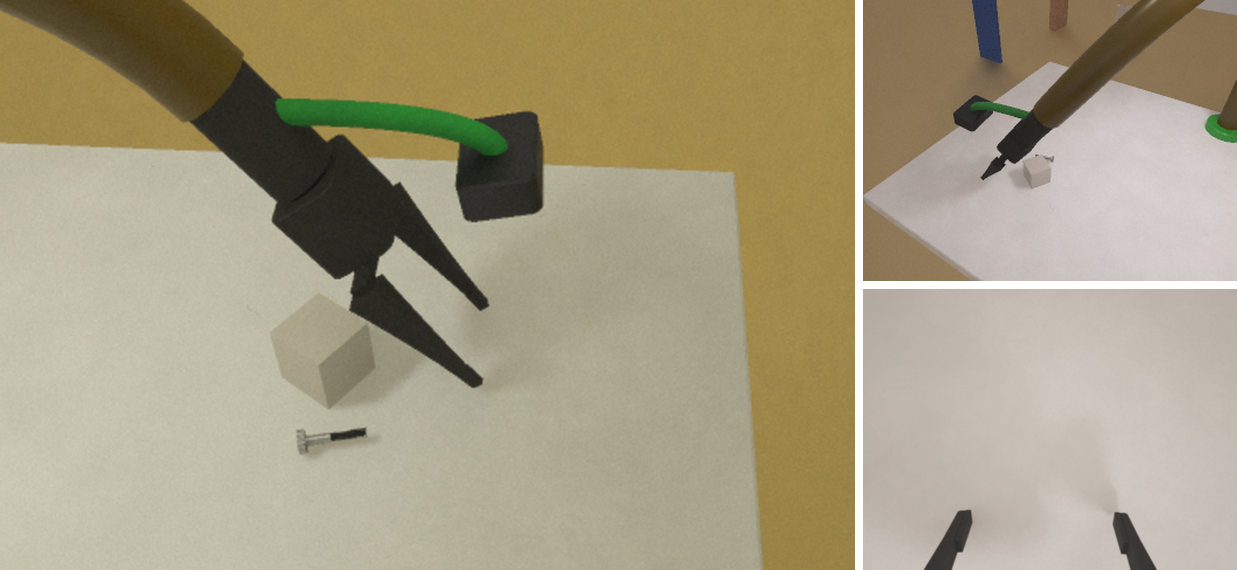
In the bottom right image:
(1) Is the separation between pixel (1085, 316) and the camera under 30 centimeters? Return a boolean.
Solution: True
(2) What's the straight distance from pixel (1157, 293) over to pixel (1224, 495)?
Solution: About 10.6 centimeters apart.
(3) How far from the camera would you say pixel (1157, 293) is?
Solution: Pixel (1157, 293) sits about 14.4 centimeters away.
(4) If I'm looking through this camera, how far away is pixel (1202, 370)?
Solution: I'd estimate 13.8 centimeters.
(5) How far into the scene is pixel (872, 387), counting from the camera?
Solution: Somewhere near 12.6 centimeters.
